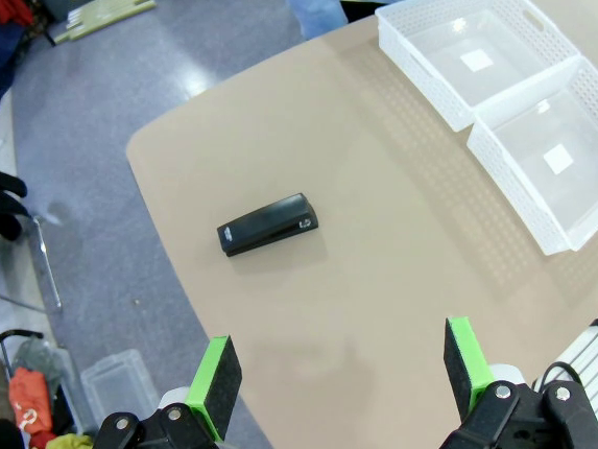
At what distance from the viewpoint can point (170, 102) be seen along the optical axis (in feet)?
5.549

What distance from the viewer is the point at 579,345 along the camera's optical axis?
0.508 metres

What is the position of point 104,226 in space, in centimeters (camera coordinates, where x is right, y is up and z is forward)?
(-85.0, -0.5, 150.9)

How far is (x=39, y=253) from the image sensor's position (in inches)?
58.53

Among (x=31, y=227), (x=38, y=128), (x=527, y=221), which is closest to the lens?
(x=527, y=221)

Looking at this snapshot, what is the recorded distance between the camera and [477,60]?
0.538 meters

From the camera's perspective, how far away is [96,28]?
192.0 centimetres

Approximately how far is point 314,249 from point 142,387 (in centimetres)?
119.0

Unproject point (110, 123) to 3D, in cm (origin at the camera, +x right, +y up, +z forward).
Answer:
(-94.6, 50.3, 168.8)

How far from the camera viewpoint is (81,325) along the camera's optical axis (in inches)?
54.02

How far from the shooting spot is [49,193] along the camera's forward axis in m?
1.591

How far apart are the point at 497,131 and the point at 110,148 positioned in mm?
1673

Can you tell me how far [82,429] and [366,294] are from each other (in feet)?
4.406

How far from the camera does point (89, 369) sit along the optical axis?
131.1 cm

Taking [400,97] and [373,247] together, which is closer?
[373,247]

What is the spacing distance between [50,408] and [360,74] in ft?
4.830

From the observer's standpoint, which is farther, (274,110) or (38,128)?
(38,128)
